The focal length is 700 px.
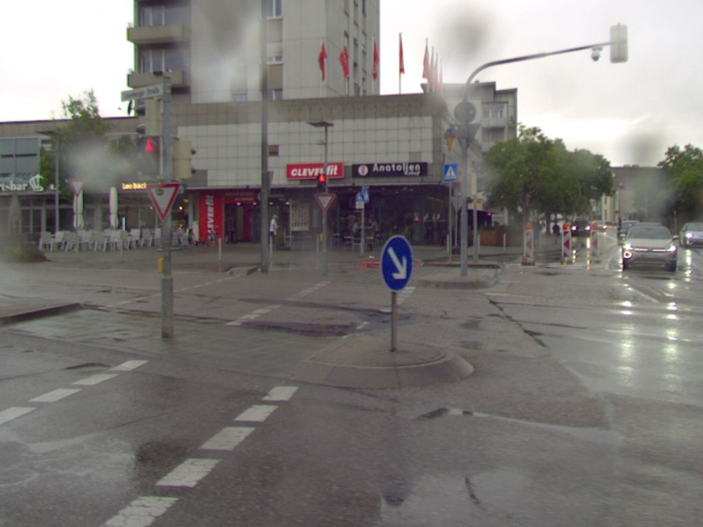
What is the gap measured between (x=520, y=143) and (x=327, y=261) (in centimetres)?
2093

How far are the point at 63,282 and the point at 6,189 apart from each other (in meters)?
29.1

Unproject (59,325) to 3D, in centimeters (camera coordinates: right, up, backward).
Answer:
(-460, -94, -1141)

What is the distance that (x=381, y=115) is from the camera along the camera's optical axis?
3637cm

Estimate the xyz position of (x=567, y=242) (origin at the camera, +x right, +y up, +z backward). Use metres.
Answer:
(8.30, 0.78, -26.57)

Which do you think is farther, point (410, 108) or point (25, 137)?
point (25, 137)

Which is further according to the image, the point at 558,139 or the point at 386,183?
the point at 558,139

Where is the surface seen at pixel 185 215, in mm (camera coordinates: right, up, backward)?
(-12199, 3455, -52345)

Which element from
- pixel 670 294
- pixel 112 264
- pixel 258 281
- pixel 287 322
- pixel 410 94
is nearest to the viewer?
pixel 287 322

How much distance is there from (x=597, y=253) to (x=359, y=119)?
14.8 meters

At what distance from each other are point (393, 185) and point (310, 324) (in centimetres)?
2543

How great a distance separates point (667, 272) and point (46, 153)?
31.3 m

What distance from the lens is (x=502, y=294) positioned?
1555 cm

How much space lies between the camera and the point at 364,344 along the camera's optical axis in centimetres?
3044

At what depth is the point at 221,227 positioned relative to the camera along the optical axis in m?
40.2

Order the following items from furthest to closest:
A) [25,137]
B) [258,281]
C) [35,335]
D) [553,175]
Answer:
1. [25,137]
2. [553,175]
3. [258,281]
4. [35,335]

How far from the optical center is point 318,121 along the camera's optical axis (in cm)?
3727

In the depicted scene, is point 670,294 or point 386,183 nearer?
point 670,294

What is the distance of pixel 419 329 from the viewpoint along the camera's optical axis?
10.4m

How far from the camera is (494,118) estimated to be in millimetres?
78363

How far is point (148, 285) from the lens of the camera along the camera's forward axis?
1889 centimetres

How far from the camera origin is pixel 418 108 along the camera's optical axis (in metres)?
35.8

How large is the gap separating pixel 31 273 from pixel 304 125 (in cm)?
1698
